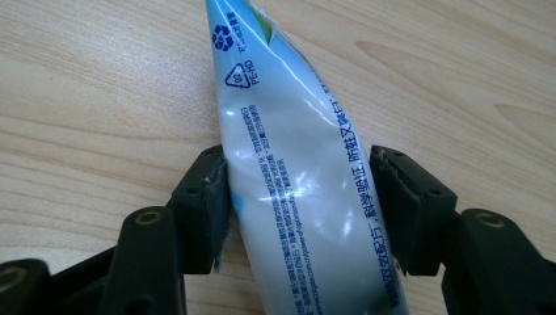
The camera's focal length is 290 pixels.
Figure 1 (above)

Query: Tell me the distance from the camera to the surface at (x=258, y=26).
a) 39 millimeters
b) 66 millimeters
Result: b
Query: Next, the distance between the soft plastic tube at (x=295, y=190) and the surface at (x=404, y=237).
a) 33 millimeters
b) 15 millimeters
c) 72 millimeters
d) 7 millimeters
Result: a
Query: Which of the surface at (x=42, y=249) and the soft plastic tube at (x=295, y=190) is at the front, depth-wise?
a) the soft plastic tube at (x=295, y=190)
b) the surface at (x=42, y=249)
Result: a
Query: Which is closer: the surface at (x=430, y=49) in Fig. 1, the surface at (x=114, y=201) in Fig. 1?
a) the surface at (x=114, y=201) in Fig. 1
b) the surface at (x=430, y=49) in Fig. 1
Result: a
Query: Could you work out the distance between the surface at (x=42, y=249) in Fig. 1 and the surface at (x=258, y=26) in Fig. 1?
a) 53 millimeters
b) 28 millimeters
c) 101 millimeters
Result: c
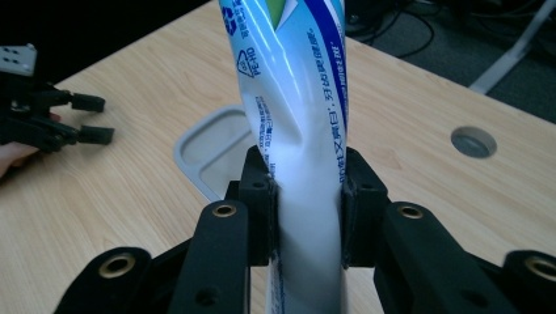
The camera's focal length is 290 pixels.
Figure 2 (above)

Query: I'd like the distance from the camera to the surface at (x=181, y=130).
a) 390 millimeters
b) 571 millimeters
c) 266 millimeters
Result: a
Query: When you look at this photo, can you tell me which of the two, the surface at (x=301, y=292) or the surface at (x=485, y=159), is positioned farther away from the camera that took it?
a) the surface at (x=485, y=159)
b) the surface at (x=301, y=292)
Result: a
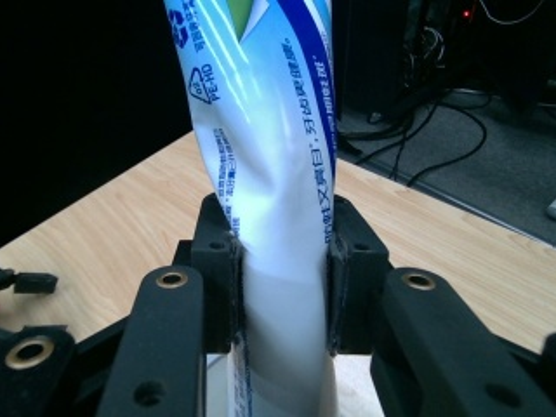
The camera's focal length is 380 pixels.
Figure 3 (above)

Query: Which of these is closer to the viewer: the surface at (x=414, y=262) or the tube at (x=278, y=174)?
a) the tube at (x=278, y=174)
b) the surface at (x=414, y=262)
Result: a
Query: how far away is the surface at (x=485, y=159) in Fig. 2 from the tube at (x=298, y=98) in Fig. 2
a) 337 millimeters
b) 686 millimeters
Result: a
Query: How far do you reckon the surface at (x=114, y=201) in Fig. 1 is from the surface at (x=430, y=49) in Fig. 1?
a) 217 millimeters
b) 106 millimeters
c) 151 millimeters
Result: c
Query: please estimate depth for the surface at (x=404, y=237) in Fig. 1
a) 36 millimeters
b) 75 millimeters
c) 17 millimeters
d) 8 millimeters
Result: b
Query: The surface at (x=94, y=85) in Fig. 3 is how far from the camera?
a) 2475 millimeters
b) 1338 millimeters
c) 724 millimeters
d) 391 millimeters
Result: c
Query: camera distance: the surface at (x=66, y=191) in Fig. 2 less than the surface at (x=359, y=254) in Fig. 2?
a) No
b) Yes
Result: a
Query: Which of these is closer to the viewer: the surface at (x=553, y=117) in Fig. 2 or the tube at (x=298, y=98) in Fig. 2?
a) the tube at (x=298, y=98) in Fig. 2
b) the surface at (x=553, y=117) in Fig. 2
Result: a
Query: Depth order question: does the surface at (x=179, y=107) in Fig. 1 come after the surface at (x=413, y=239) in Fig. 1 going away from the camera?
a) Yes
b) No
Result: a
